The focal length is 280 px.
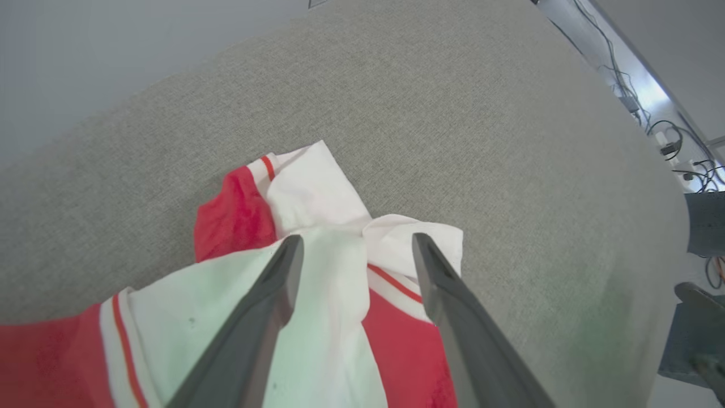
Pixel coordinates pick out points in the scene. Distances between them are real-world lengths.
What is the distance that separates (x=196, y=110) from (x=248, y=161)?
0.164 feet

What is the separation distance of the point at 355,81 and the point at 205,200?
15.1 centimetres

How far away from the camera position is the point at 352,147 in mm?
203

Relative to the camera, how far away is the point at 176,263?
141 mm

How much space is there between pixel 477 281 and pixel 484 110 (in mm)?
176

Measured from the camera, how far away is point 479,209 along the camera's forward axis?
230 mm

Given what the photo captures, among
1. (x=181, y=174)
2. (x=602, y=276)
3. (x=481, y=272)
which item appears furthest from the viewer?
(x=602, y=276)

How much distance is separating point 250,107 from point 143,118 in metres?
0.063

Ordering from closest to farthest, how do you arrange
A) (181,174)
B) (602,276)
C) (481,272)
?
(181,174)
(481,272)
(602,276)

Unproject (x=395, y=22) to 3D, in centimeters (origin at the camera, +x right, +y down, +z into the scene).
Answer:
(3.3, -19.8, 28.0)

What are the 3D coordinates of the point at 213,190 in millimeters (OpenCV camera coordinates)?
(-86, -15, 160)

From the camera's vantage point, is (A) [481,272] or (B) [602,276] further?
(B) [602,276]

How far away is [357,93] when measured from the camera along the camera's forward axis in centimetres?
22.5

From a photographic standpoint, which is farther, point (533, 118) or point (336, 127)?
point (533, 118)

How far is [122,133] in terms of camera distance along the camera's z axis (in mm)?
157

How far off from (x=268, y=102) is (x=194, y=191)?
0.268 ft

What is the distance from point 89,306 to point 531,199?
1.072 ft

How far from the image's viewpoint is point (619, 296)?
27.6 cm

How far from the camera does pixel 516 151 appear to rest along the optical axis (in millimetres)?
278

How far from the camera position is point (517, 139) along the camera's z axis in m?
0.285

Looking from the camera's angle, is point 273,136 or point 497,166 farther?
point 497,166

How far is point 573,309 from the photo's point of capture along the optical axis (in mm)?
246

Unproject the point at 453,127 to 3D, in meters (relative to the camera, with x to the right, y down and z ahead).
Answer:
(0.083, -0.081, 0.252)
